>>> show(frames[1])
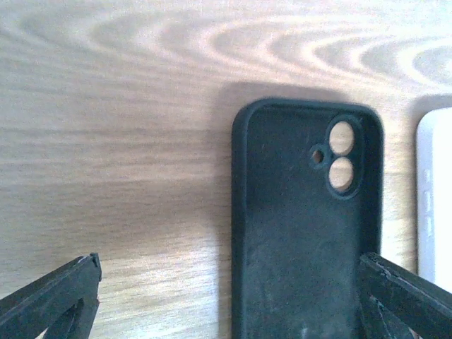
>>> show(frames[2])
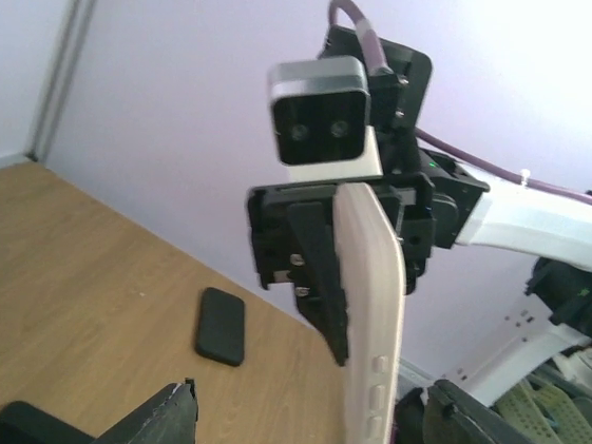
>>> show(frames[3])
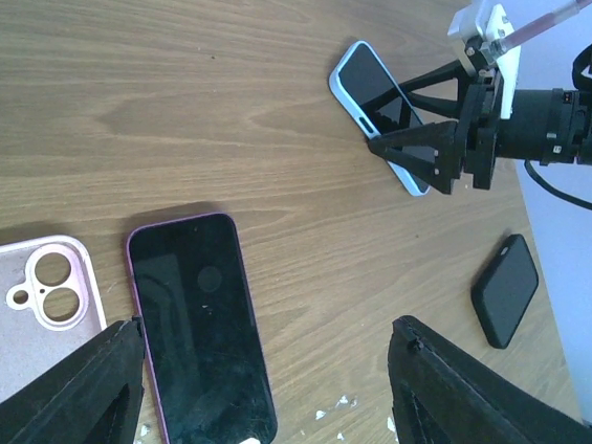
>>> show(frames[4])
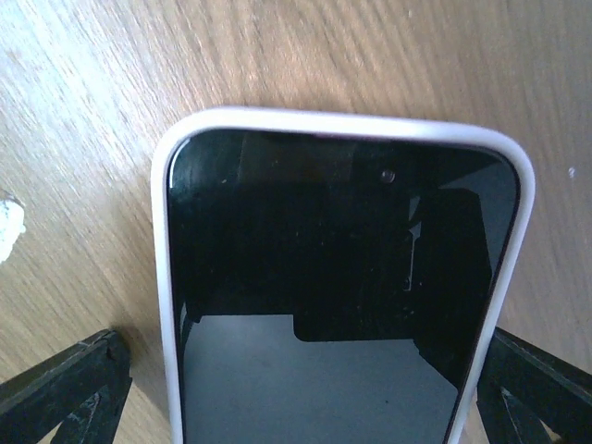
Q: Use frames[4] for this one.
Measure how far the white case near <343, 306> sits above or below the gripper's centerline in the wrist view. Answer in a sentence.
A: The up/down offset of the white case near <343, 306> from the tool axis, in the gripper's own frame, is 0.02 m up.
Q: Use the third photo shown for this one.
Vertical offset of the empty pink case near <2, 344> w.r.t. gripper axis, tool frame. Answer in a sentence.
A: The TCP, moving up or down in the tool frame to center on the empty pink case near <2, 344>, needs to go 0.07 m down.
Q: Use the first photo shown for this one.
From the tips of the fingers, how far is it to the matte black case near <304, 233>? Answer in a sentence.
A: The matte black case near <304, 233> sits 0.05 m from the gripper's fingertips.
